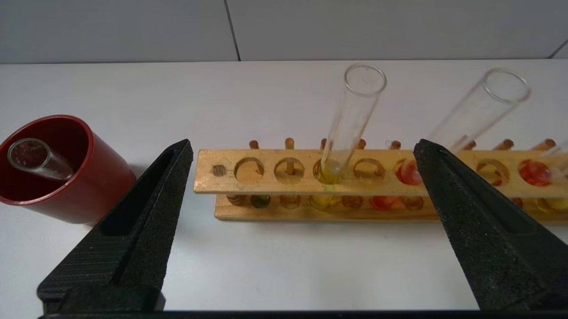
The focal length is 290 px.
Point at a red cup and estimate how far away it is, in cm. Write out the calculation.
Position in the image: (77, 202)
Opposite edges: (51, 216), (81, 119)
Span in pixels = √((81 − 51)² + (216 − 119)²) = 102 px
True span ≈ 8.4 cm
Depth = focal length × true span ÷ span in pixels = 290 × 8.4 ÷ 102 = 23.9 cm
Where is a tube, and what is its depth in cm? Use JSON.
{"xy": [364, 76], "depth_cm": 12.6}
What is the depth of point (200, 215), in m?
0.296
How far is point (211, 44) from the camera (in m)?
0.368
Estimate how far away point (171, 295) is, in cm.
26.1
